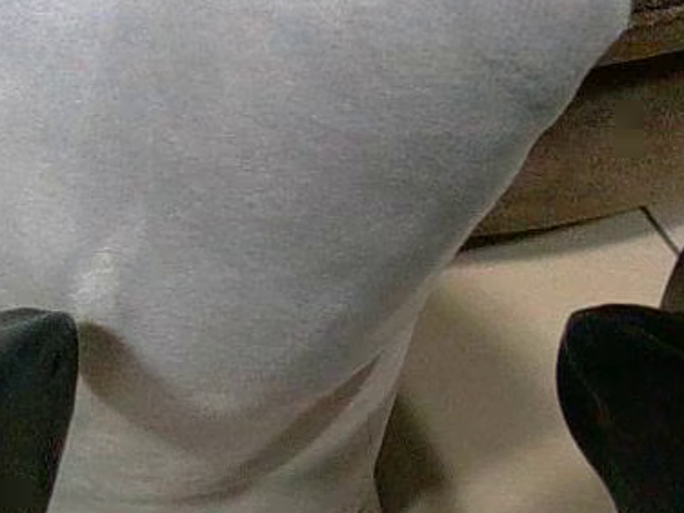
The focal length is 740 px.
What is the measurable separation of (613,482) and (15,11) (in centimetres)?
9.6

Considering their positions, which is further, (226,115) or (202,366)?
(202,366)

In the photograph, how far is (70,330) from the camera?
87 millimetres

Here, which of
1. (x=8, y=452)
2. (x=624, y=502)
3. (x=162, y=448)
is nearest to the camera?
(x=8, y=452)

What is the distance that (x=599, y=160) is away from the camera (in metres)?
0.41

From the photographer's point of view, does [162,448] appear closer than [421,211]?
No

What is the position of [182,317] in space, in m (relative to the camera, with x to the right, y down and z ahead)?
(-0.021, 0.008, 0.097)

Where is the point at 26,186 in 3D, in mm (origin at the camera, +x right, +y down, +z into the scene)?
(-43, -10, 96)

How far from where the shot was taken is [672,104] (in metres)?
0.36

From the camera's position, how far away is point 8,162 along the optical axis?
0.10 meters

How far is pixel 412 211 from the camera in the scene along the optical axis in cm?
8.3

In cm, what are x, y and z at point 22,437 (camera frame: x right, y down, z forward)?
(-3.5, 2.0, 7.7)

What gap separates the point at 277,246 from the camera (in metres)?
0.09

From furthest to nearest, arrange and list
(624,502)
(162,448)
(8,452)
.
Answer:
1. (162,448)
2. (624,502)
3. (8,452)

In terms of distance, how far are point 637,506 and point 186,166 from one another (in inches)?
2.60

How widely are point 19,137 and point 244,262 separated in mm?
35

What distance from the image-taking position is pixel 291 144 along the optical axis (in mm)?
78

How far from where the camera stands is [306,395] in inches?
4.42

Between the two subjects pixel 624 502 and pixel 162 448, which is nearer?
pixel 624 502

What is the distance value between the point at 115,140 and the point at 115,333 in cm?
2.9

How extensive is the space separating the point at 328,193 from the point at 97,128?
31 millimetres

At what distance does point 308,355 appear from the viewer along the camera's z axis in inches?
3.99
